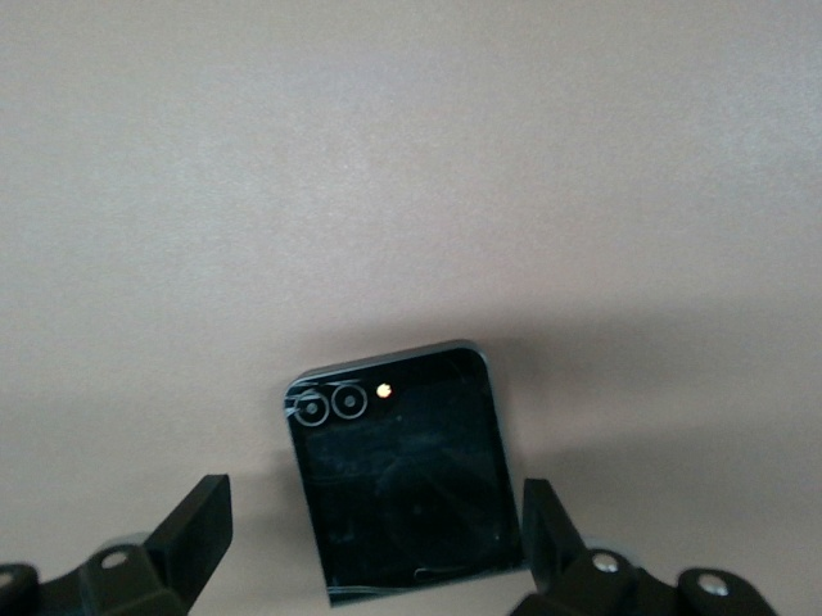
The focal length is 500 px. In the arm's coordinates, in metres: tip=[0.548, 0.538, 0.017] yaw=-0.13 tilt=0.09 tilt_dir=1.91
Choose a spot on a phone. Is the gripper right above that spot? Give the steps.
Phone: at (401, 452)
Going straight down, the gripper lands at: (383, 483)
Error right in the picture ≈ 0.006 m
Error up in the picture ≈ 0.011 m
Picture right, in the arm's axes = (cos(yaw), sin(yaw)) = (cos(-0.13), sin(-0.13)) = (0.992, -0.130)
Picture up, in the arm's axes = (-sin(yaw), cos(yaw)) = (0.130, 0.992)
Move = error right * picture right + error up * picture up = 0.006 * (0.992, -0.130) + 0.011 * (0.130, 0.992) = (0.007, 0.010) m
New position = tip + move = (0.548, 0.538) + (0.007, 0.010) = (0.555, 0.548) m
Length of the move = sqrt(0.007^2 + 0.010^2) = 0.012 m
Lined up (within 0.02 m)? 0.012 < 0.02, so yes
